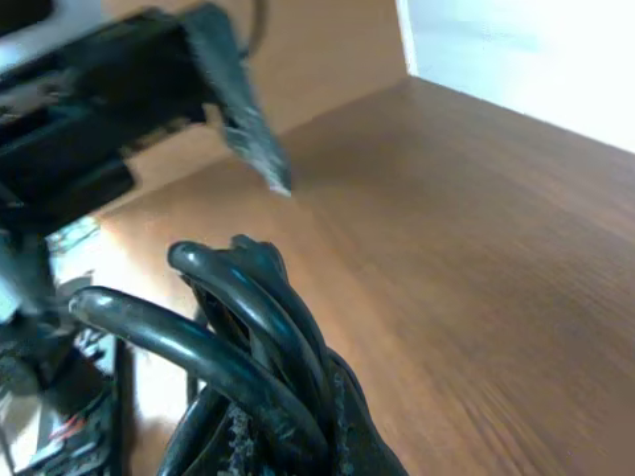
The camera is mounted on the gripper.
(1) i need the depth for the spot at (468, 365)
A rough figure will do. Spell it out.
Solution: Four hundred twenty-two millimetres
(2) i need the depth for the spot at (496, 294)
A rough figure will do. Spell it out.
Solution: Four hundred seventy-eight millimetres
(3) i need the depth for the spot at (552, 308)
A rough figure will do. Spell it out.
Solution: Four hundred forty-five millimetres
(4) i need the depth for the spot at (340, 392)
A rough figure will do. Spell it out.
Solution: Eighty millimetres
(5) i need the depth for the spot at (338, 292)
A rough figure will do. Spell it out.
Solution: Five hundred forty-nine millimetres
(6) i need the depth for the spot at (569, 209)
A rough figure will do. Spell it out.
Solution: Five hundred fifty millimetres
(7) Give me the range from the camera to the spot at (394, 262). A rough figure will do. Spell it out.
Solution: Five hundred sixty-four millimetres
(8) Tell me the distance between the spot at (340, 392) and the spot at (552, 308). A rough figure will do. Spell it out.
Solution: Four hundred thirty-seven millimetres
